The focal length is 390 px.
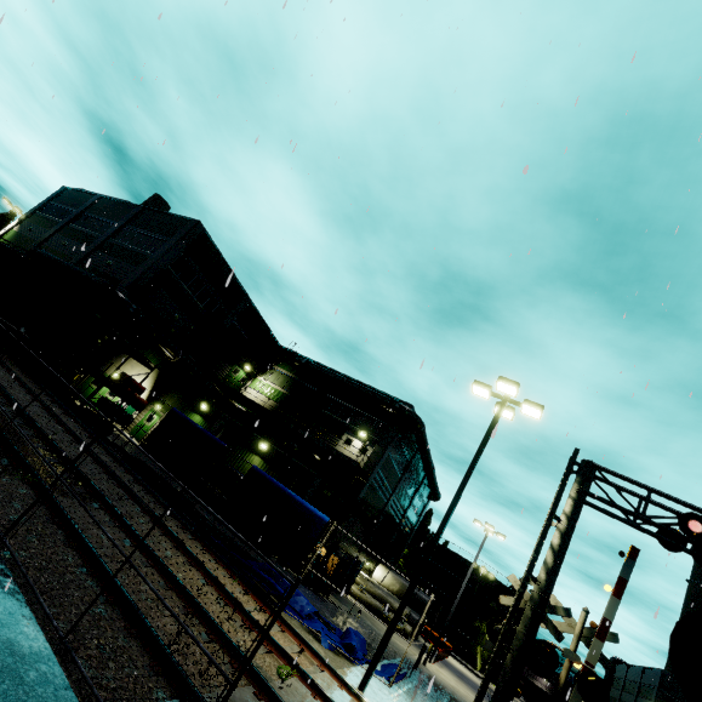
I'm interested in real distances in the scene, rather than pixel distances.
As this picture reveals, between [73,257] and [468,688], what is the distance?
4519 centimetres

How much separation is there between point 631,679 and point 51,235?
341ft

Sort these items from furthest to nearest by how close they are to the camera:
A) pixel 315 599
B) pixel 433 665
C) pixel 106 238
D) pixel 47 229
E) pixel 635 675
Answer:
1. pixel 635 675
2. pixel 47 229
3. pixel 106 238
4. pixel 433 665
5. pixel 315 599

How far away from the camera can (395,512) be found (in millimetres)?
41077

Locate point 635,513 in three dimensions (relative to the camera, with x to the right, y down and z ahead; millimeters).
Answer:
(7918, 4549, 11156)

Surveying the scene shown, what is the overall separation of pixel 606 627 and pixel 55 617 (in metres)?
13.5

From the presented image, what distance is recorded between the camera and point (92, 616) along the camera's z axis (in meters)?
5.17

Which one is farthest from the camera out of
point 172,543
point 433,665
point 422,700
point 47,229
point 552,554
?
point 47,229

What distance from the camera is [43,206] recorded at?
39.7 metres

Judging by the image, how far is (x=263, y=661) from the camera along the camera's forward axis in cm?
803

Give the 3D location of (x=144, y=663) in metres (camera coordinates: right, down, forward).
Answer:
(-2.73, 4.13, 5.03)

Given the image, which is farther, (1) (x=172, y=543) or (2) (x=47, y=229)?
(2) (x=47, y=229)

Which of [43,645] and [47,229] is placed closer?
[43,645]

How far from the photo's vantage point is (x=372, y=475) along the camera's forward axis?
1231 inches

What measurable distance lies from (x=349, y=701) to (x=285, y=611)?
4494mm

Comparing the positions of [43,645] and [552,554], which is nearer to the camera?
[43,645]

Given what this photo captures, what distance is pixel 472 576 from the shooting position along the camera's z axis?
6148 centimetres

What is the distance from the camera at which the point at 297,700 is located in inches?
283

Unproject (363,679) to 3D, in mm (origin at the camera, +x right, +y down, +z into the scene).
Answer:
(297, 8794, 10415)

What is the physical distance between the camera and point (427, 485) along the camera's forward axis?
148 feet

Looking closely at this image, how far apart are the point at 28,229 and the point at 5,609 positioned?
44.8 m

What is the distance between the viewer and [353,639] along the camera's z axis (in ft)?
45.0

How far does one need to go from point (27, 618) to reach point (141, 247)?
3008 centimetres
